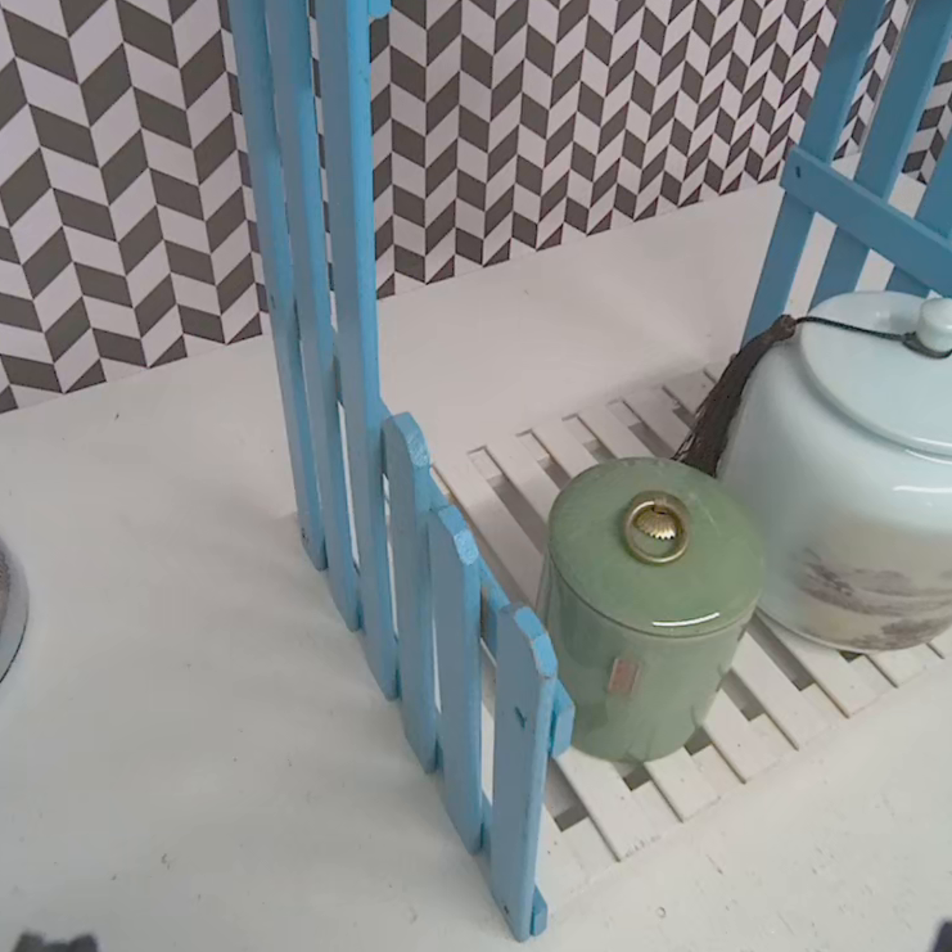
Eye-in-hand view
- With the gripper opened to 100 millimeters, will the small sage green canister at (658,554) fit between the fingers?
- yes
